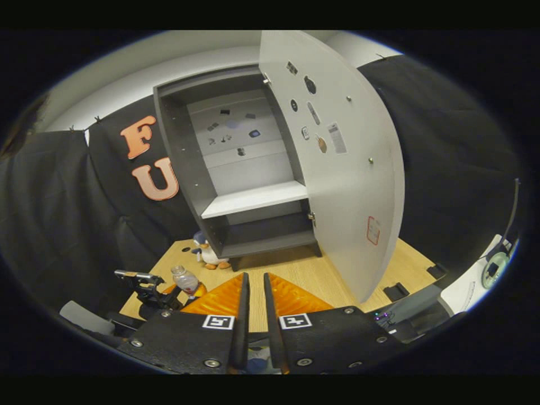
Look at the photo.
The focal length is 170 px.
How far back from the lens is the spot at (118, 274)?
The spot at (118, 274) is at a depth of 0.230 meters.
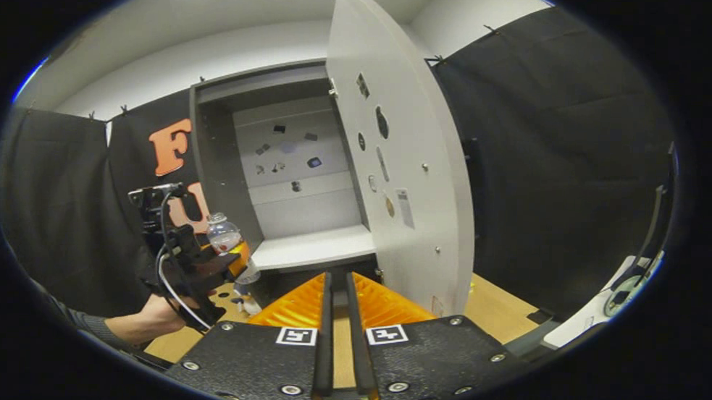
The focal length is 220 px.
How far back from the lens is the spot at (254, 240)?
The spot at (254, 240) is at a depth of 0.744 meters.
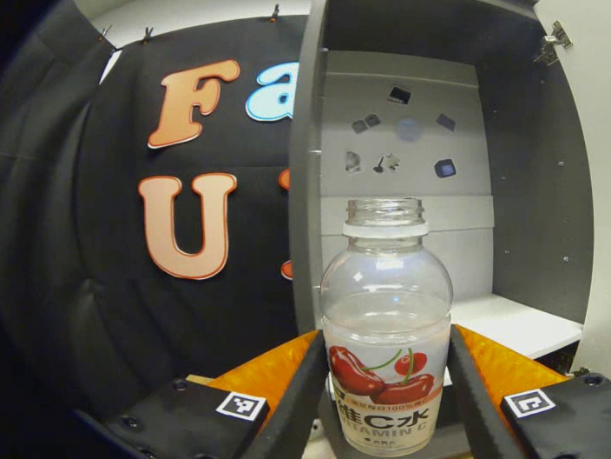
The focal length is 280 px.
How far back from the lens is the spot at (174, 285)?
The spot at (174, 285) is at a depth of 0.289 meters.
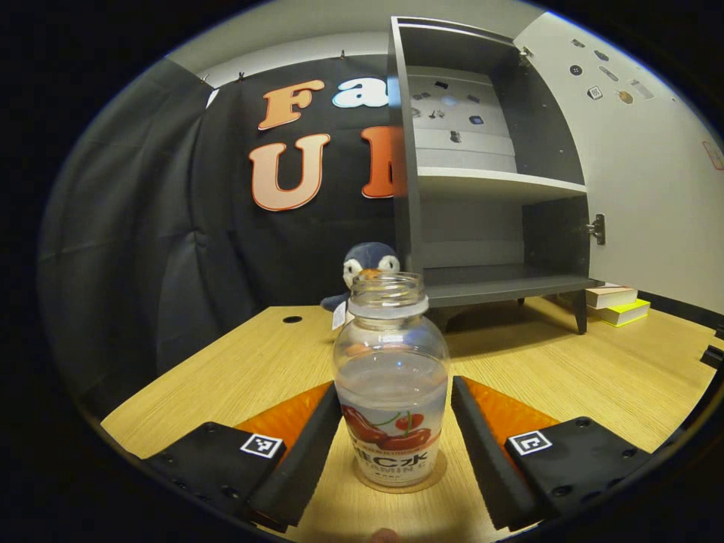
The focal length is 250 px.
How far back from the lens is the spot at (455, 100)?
The spot at (455, 100) is at a depth of 0.216 meters.
